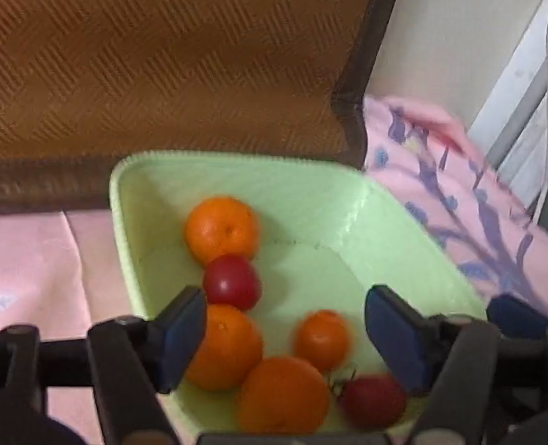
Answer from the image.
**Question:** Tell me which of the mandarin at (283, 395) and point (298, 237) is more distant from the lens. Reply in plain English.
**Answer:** Point (298, 237).

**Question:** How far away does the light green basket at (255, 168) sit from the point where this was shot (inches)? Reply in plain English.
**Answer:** Roughly 11.1 inches.

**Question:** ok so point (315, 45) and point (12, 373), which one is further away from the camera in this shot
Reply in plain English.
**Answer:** Point (315, 45) is more distant.

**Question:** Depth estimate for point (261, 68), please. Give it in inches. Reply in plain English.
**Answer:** I'd say 14.7 inches.

